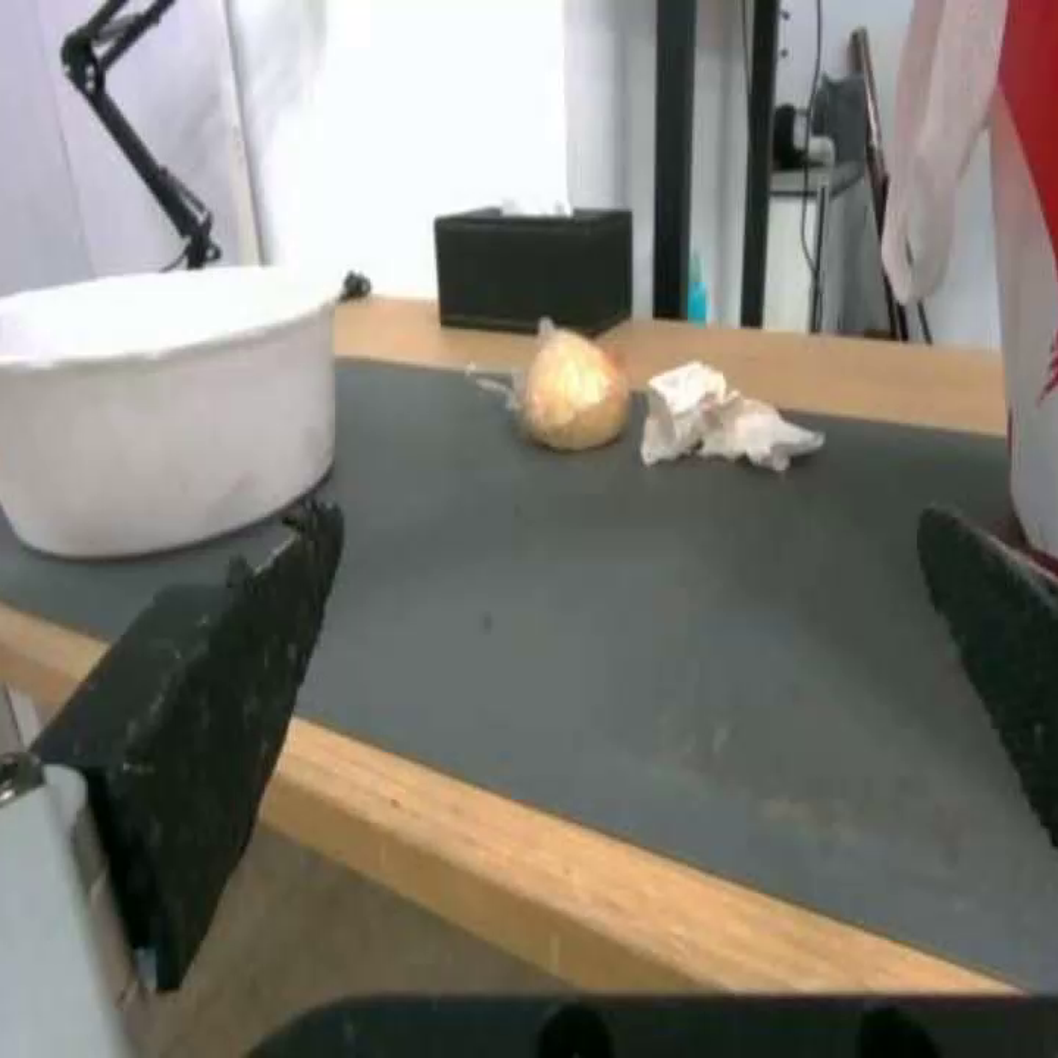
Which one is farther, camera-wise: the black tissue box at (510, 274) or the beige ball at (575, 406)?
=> black tissue box
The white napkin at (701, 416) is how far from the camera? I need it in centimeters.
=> 47.7
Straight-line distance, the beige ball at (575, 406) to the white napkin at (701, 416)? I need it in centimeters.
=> 8.7
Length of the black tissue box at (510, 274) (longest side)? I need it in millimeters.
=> 227
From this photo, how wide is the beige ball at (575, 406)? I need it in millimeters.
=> 76
